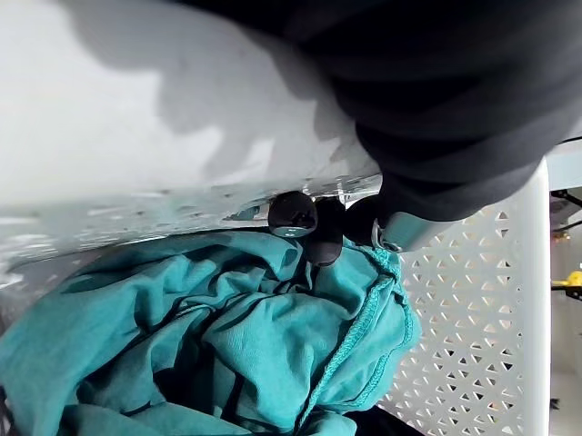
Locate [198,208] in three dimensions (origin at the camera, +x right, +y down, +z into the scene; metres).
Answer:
(-0.030, -0.006, 0.084)

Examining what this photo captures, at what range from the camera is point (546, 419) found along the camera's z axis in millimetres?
186

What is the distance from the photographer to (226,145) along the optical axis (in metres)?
0.05

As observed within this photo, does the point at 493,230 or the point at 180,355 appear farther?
the point at 493,230

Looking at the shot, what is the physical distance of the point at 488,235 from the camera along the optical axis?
184 millimetres

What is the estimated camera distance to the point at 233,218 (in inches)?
4.44

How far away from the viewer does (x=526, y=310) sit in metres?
0.18

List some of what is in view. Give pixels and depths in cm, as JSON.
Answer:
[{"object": "teal garment", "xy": [208, 346], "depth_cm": 12.9}, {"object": "basket wall", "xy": [473, 301], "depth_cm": 20.3}]

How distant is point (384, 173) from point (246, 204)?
0.05 meters

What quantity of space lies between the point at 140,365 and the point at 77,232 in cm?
6.7

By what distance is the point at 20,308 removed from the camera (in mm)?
128

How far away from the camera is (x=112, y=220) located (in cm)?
7.7

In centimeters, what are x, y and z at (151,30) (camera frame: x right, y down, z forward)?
(-1.8, -2.5, 3.5)

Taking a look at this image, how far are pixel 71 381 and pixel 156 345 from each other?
0.102 feet

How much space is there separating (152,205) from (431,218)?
0.07 m

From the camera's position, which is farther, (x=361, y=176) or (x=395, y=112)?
(x=361, y=176)

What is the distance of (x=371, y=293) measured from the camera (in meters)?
0.15
